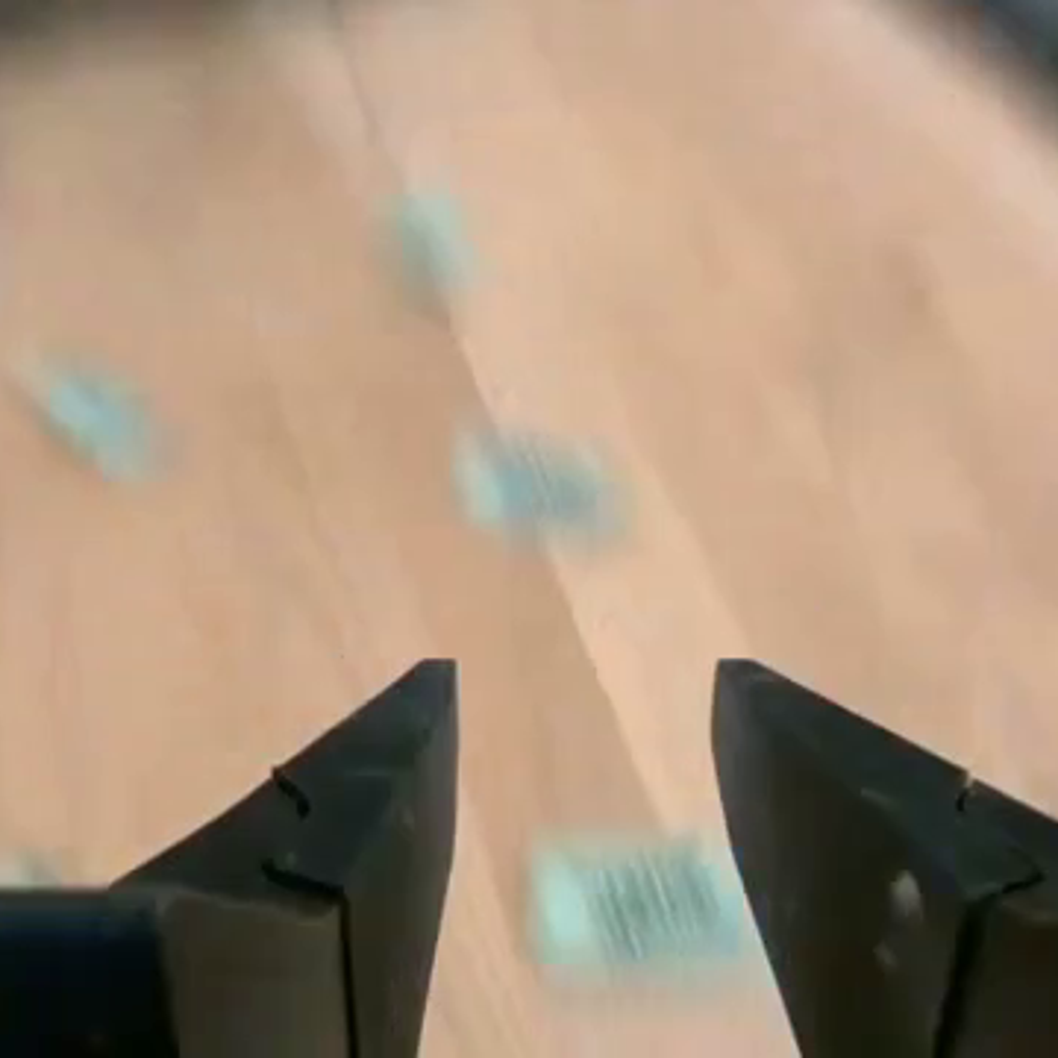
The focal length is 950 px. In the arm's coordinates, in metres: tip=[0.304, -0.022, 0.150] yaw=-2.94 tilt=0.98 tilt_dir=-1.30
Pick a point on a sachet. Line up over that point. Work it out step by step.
Sachet: pixel (639, 900)
Where the gripper would land: (594, 971)
Offset right in the image: about 0.013 m
Offset up in the image: about 0.017 m
Image right, in the arm's axes = (cos(yaw), sin(yaw)) = (cos(-2.94), sin(-2.94)) = (-0.980, -0.200)
Image up, in the arm's axes = (-sin(yaw), cos(yaw)) = (0.200, -0.980)
Move = offset right * image right + offset up * image up = 0.013 * (-0.980, -0.200) + 0.017 * (0.200, -0.980) = (-0.009, -0.019) m
New position = tip + move = (0.304, -0.022) + (-0.009, -0.019) = (0.295, -0.041) m
Distance to move = sqrt((-0.009)^2 + (-0.019)^2) = 0.021 m
Lined up already (within 0.02 m)? 0.021 >= 0.02, so no
